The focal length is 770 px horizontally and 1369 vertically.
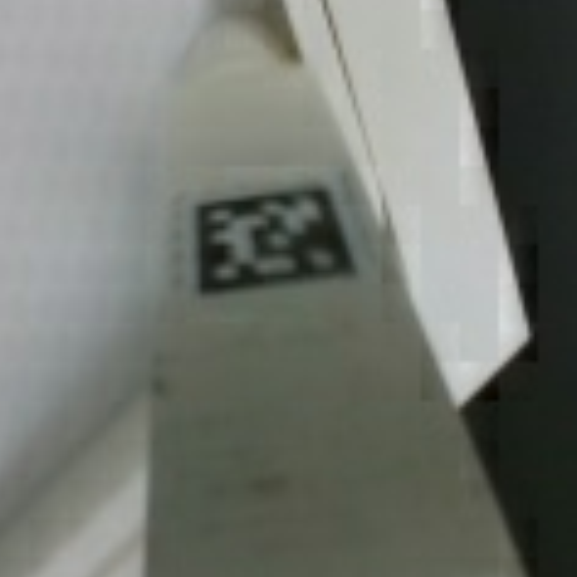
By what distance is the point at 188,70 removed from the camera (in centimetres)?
17.3

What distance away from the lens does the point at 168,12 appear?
17.5 cm

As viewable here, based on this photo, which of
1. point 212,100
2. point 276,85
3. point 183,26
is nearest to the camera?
point 212,100

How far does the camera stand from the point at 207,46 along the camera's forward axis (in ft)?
0.57

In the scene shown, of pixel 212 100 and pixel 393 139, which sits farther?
pixel 393 139

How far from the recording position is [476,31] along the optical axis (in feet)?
0.60

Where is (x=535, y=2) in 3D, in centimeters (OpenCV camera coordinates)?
(5.8, -3.8, 18.3)

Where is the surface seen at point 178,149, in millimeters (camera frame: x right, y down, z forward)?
(-17, -12, 121)

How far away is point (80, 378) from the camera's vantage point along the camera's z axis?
19.1 centimetres

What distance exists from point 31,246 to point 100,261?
16 mm

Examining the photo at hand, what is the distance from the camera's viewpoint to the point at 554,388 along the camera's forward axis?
0.675 ft

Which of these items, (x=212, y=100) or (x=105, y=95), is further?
(x=105, y=95)

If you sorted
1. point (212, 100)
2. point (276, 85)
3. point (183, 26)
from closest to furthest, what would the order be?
point (212, 100) < point (276, 85) < point (183, 26)

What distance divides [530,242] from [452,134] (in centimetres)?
4.4

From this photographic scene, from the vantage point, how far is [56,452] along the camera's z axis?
19.4 cm

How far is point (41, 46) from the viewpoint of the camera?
6.85 inches

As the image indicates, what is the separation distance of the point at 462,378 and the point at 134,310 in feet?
0.26

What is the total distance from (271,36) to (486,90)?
5.3 centimetres

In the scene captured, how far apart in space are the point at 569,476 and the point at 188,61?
12.1 centimetres

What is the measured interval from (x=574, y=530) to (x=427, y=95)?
96 millimetres

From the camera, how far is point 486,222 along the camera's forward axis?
0.17m

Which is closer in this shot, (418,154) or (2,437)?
(418,154)

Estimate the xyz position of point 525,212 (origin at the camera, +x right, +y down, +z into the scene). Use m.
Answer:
(0.059, -0.011, 0.194)
